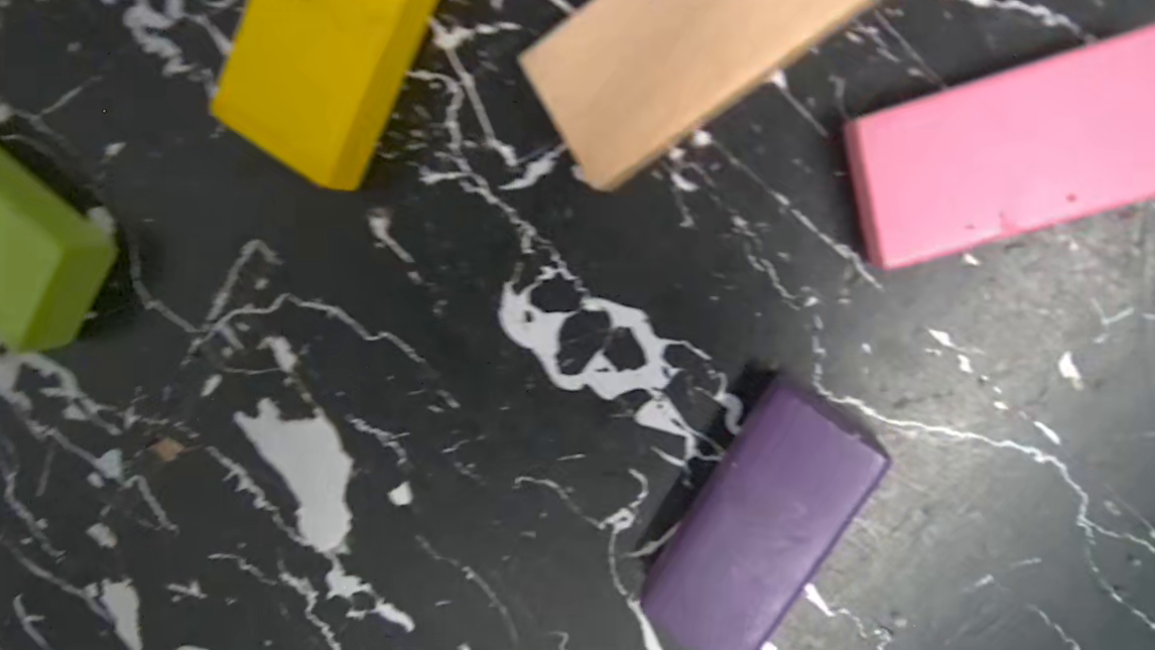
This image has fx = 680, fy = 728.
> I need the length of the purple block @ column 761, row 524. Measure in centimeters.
6.2cm
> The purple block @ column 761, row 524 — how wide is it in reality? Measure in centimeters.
3.0cm
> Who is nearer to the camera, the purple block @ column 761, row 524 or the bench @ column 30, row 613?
The purple block
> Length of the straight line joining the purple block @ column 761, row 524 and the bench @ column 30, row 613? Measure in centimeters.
21.5cm
